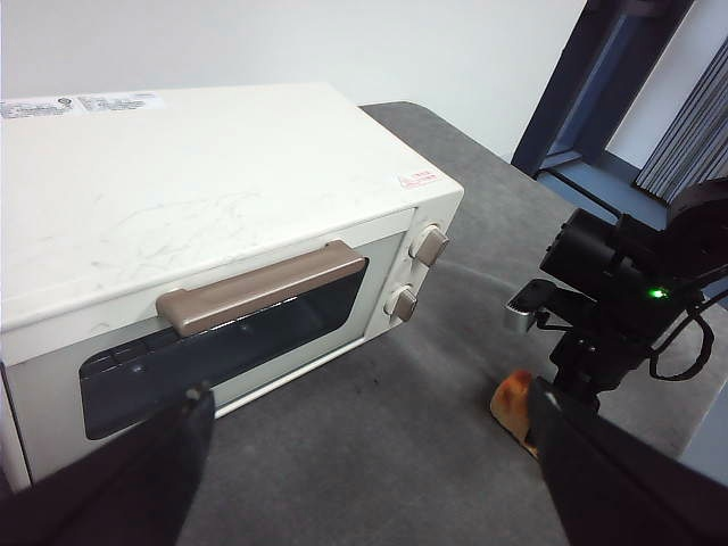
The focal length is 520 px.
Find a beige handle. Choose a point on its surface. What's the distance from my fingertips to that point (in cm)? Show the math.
Where the fingertips would meet: pixel (376, 397), depth: about 12.3 cm
Beige handle: pixel (198, 309), depth: about 28.0 cm
Ahead = object depth - fingertip depth = 28.0 - 12.3 = 15.7 cm
Right of the fingertips: about -9.5 cm
Down from the fingertips: about -1.0 cm
Total distance = sqrt(ahead^2 + right^2 + down^2) = sqrt(15.7^2 + (-9.5)^2 + (-1.0)^2) = 18.4 cm
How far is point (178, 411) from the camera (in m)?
0.103
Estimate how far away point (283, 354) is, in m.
0.435
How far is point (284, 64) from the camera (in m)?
0.864
